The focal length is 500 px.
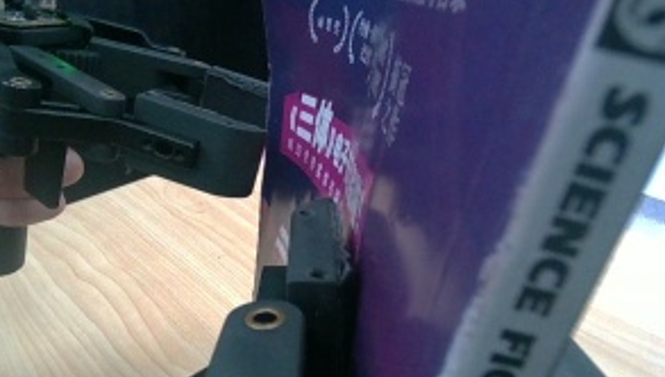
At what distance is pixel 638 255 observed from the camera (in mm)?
414

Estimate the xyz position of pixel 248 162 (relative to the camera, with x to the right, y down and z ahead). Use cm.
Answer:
(-2.6, -0.8, 15.2)

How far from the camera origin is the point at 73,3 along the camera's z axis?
3.477 feet

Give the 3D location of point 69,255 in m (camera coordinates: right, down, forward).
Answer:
(-0.227, 0.058, 0.415)

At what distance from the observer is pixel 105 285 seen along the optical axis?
380 mm

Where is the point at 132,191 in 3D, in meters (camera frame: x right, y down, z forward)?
(-0.212, 0.004, 0.517)

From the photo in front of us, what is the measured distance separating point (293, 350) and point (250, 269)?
34.4cm

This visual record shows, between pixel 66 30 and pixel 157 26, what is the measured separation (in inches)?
43.89

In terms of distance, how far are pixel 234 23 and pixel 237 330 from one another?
54.62 inches

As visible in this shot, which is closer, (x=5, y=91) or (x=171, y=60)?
(x=5, y=91)

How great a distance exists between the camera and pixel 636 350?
322mm

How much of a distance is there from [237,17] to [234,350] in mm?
1393

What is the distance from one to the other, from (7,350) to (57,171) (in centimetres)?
22.6

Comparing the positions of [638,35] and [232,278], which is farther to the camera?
[232,278]

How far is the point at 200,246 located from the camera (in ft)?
1.407

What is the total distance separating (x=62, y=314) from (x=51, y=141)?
0.243m

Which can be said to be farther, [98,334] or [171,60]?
[98,334]

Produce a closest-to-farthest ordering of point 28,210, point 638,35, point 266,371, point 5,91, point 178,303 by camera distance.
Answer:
1. point 638,35
2. point 266,371
3. point 5,91
4. point 28,210
5. point 178,303

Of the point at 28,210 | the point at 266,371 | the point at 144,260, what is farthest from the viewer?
the point at 144,260

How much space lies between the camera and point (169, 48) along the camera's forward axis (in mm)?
224

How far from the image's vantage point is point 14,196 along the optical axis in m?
0.189

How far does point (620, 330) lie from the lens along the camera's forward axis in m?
0.338

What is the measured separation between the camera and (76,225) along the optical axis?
0.460m
